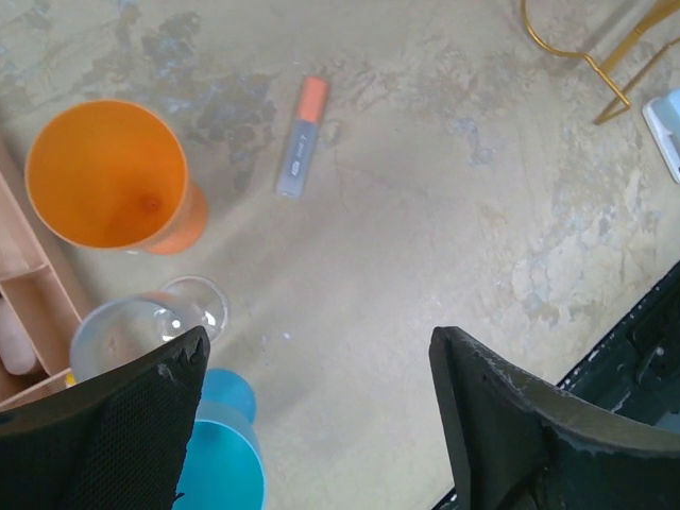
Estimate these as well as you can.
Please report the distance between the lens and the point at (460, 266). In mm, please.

470

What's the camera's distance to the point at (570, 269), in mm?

495

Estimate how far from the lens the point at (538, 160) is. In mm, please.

492

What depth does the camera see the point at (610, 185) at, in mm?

509

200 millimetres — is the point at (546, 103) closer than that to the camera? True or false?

False.

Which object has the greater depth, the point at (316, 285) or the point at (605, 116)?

point at (605, 116)

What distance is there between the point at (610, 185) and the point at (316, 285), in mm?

355

